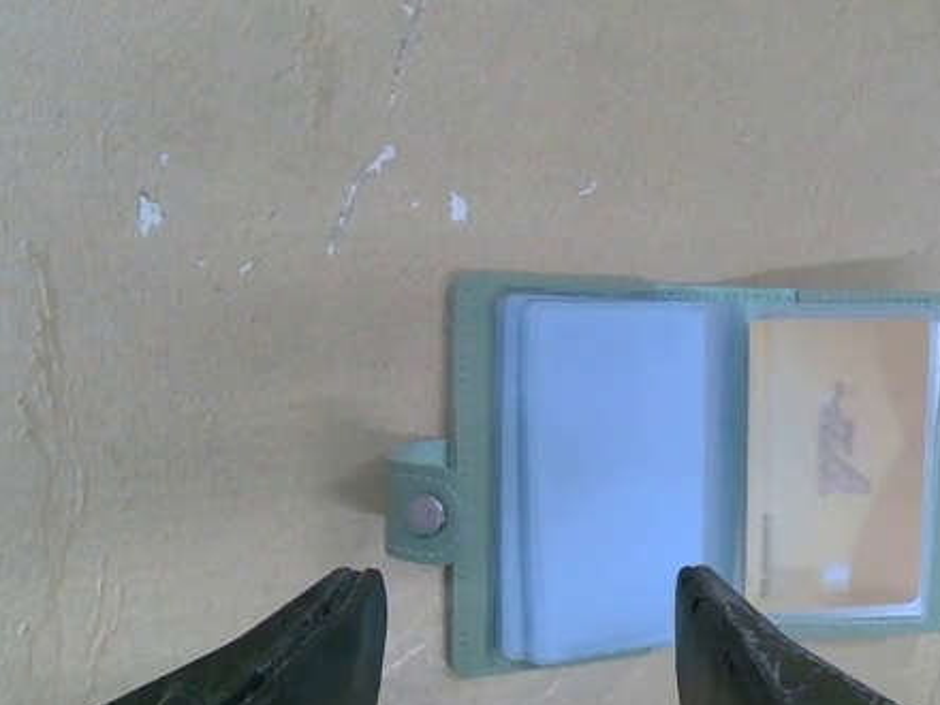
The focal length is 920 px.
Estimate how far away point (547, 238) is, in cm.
24.0
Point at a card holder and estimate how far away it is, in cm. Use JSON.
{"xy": [627, 466], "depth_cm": 24.3}
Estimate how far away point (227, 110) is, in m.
0.20
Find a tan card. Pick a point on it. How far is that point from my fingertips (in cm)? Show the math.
Where the fingertips would meet: at (527, 589), depth ≈ 14.8 cm
Tan card: at (842, 370), depth ≈ 26.0 cm
Forward = object depth - fingertip depth = 26.0 - 14.8 = 11.2 cm
Right of the fingertips ≈ 8.3 cm
Down from the fingertips ≈ -4.3 cm
Distance = sqrt(forward^2 + right^2 + down^2) = sqrt(11.2^2 + 8.3^2 + (-4.3)^2) = 14.6 cm
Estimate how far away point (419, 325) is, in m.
0.23
